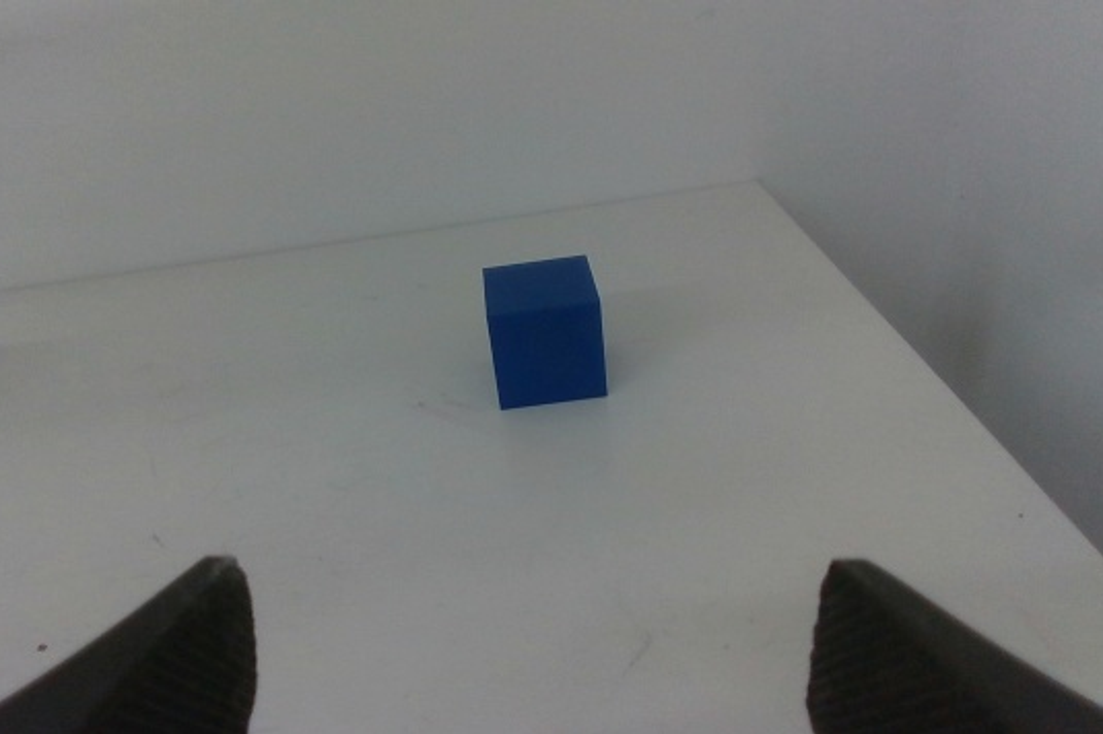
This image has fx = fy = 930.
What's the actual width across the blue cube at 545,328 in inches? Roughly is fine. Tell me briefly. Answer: Roughly 2 in.
